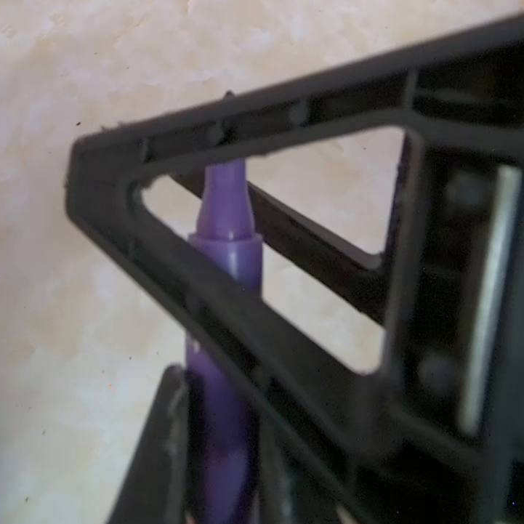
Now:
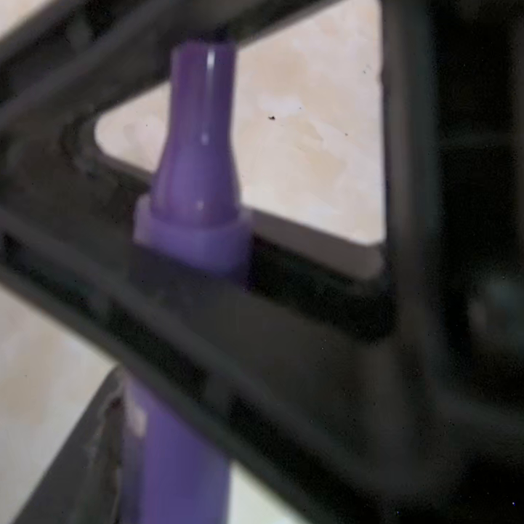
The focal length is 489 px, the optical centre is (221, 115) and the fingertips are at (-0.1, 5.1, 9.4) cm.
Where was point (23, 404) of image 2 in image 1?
[58, 338]
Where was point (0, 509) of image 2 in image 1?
[33, 421]
